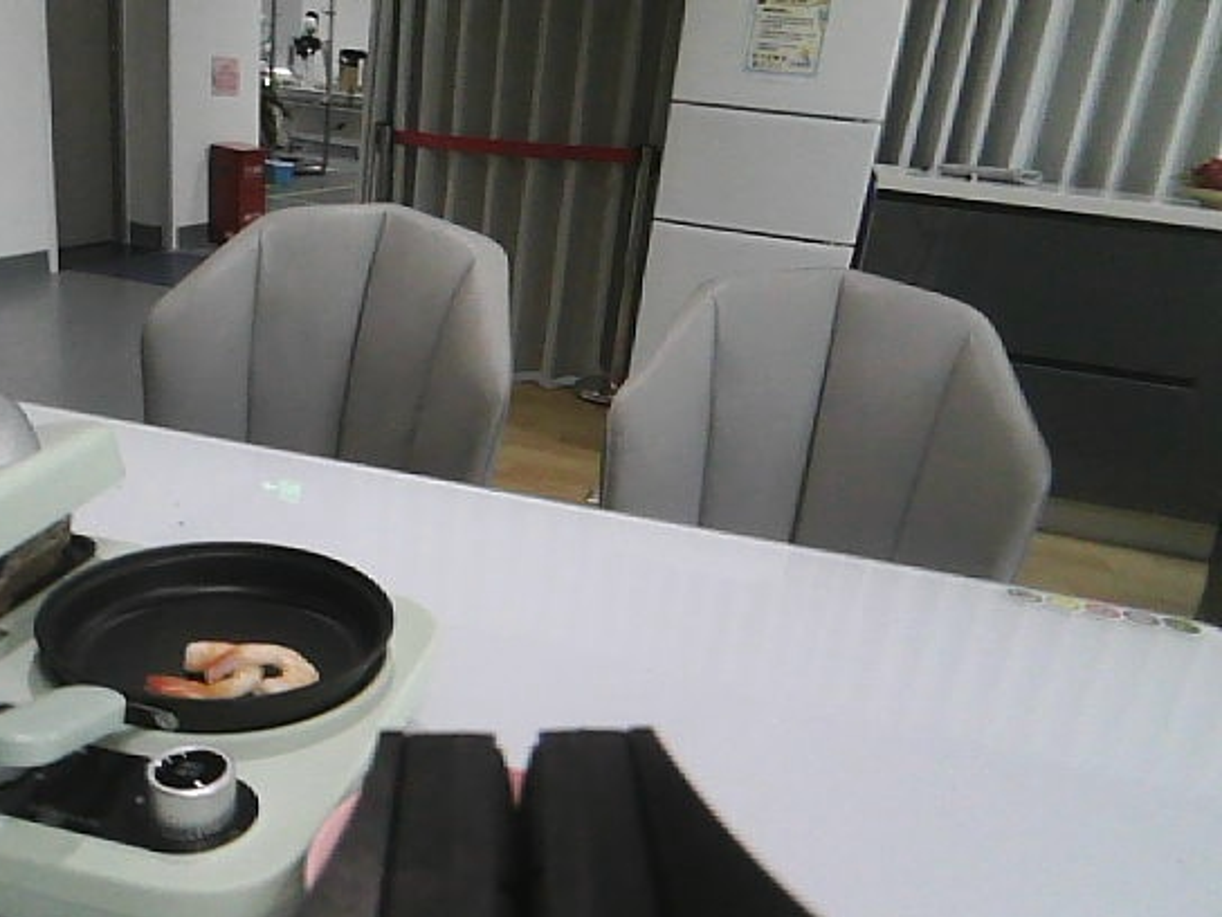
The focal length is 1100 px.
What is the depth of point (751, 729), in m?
0.63
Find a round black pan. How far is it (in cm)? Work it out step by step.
Location: (115, 628)
Edges: (37, 637), (387, 637)
Apparent span = 387 − 37 = 350 px
Physical span ≈ 15.8 cm
Distance = focal length × physical span ÷ apparent span = 1100 × 15.8 ÷ 350 = 49.7 cm
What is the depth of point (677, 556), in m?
0.86
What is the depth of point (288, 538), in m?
0.81
